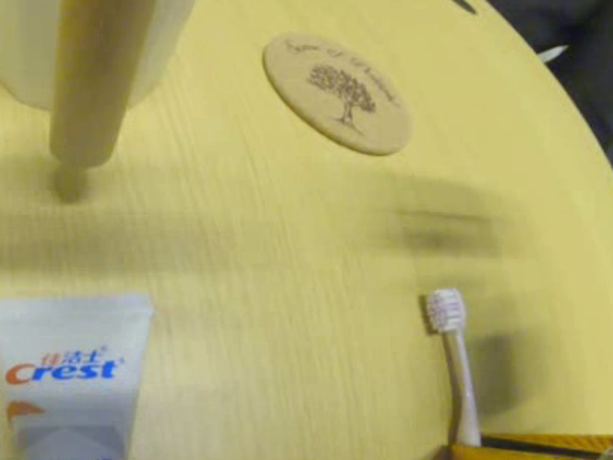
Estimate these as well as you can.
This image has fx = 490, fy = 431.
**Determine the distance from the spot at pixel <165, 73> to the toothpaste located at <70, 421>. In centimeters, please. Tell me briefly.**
My estimate is 16.6 cm.

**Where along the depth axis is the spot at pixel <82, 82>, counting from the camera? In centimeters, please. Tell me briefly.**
Approximately 10.2 cm.

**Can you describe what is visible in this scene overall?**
Several items are spread out on a table with a curved edge, including a tube of Crest toothpaste, a toothbrush and a flat oval-looking disc with a tree printed on it. A blurry rod-like object comes in from the upper left, and part of an orange-yellow item shows at the lower right.

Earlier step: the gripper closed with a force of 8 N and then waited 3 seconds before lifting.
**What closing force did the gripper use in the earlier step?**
The gripper closed with a force of 8 N.

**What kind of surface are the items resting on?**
A light, yellowish wood-grain table

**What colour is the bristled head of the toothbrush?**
It is white with a pinkish tint.

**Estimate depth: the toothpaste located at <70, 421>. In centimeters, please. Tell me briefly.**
10.0 cm from the camera.

